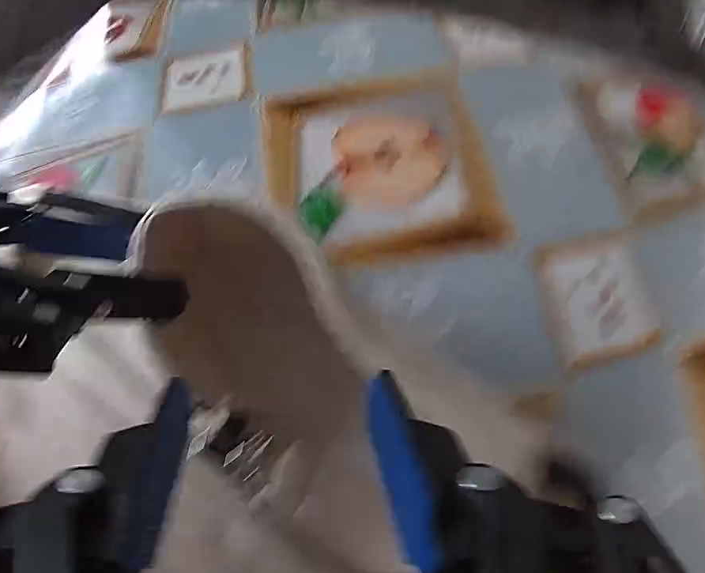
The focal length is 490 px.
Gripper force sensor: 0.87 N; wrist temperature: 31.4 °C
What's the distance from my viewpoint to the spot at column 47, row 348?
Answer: 11 cm.
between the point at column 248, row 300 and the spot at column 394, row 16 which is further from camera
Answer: The spot at column 394, row 16.
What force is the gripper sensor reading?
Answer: The gripper force sensor reads 0.87 N.
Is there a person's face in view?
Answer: No, there isn't.
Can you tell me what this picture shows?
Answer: A blurry close-up shows black and blue gripper fingers around a pale beige, fabric-like item on a light blue surface patterned with framed fruit-like pictures.
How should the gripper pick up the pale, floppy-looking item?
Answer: Pinch an edge gently and lift slowly.
